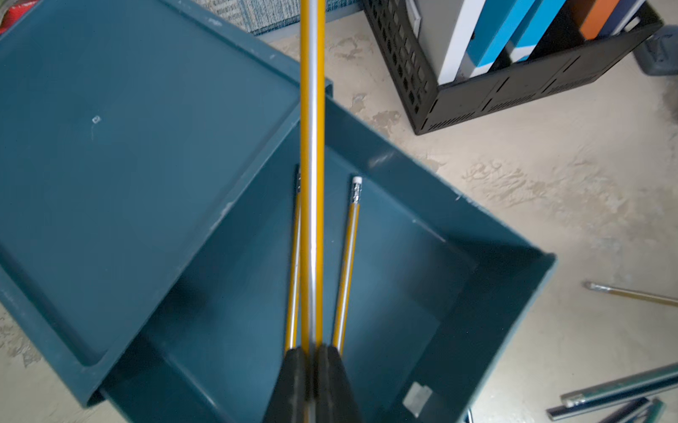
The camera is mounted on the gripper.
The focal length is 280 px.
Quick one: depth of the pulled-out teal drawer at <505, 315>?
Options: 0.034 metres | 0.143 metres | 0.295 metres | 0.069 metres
0.143 metres
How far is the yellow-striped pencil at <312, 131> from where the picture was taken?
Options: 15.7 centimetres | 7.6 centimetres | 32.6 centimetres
7.6 centimetres
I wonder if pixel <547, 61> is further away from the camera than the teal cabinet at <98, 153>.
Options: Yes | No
Yes
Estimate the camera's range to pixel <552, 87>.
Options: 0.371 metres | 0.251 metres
0.371 metres
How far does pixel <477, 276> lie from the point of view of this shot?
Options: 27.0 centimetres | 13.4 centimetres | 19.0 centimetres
19.0 centimetres
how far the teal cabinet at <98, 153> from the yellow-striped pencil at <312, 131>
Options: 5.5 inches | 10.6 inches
5.5 inches
